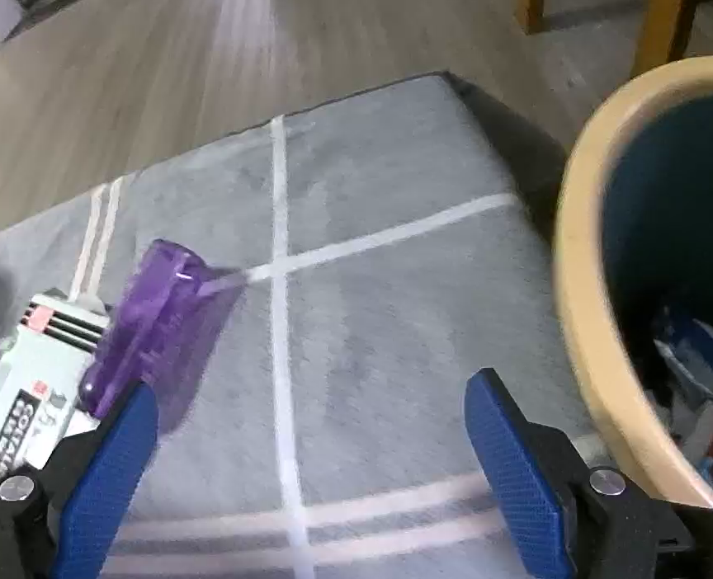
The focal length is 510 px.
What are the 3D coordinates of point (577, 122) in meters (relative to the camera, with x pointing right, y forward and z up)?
(0.275, 0.559, 0.199)

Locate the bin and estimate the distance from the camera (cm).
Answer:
(578, 237), 17.1 cm

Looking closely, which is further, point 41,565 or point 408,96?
point 408,96

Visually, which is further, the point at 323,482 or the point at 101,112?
the point at 101,112

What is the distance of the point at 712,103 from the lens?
0.206 meters

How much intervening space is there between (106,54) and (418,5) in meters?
0.740

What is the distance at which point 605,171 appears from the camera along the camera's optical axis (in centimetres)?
18.6

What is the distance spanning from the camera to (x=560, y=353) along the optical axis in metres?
0.182

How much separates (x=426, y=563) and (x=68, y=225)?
0.294 m

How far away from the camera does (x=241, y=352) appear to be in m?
0.221

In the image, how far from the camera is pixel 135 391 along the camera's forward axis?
0.104 metres

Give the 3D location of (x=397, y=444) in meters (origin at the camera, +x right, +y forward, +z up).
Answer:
(0.016, 0.183, -0.058)

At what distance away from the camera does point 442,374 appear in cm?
19.2

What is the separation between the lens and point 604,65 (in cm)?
60.2

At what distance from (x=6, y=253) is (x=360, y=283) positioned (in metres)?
0.266

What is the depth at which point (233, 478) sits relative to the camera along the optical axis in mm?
190

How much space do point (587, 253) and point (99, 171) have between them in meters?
0.781

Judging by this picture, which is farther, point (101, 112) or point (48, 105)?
point (48, 105)
